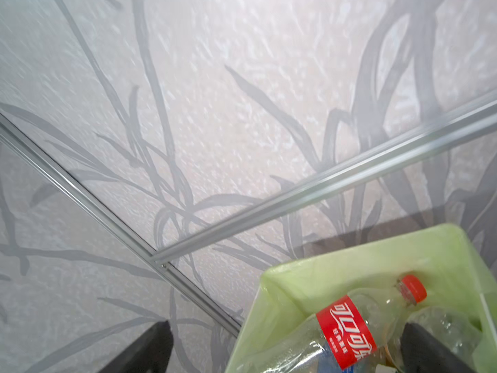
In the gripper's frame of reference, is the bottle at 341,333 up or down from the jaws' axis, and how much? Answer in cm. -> 16.5 cm down.
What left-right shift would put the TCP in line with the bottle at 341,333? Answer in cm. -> 7.0 cm to the right.
